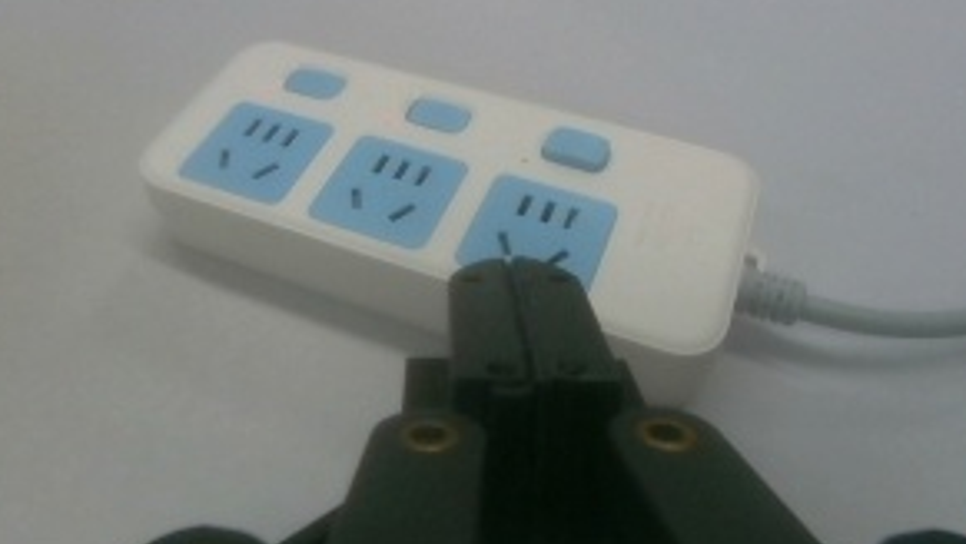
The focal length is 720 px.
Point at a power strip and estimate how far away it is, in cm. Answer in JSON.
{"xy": [360, 177], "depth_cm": 19.8}
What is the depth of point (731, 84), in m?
0.26
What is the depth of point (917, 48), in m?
0.27
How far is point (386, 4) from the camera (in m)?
0.30
